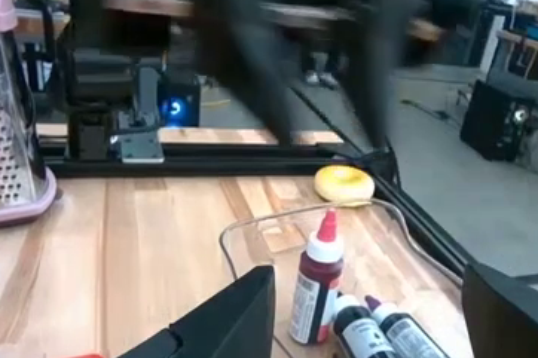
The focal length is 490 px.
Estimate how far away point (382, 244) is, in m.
0.585
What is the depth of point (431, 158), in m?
3.490
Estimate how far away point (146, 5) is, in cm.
19.9
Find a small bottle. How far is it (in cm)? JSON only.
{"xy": [323, 257], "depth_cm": 37.5}
